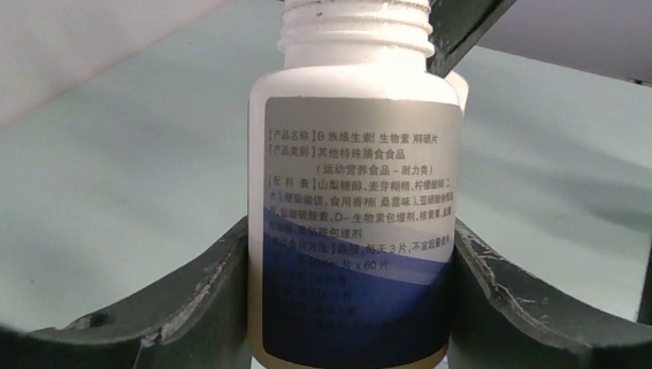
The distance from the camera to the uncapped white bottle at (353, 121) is 9.8 centimetres.
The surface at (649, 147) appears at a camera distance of 51.8 centimetres.
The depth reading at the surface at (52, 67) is 66.0 centimetres.
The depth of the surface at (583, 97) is 59.1 centimetres.
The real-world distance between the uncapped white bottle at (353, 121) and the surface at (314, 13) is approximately 2.5 centimetres.
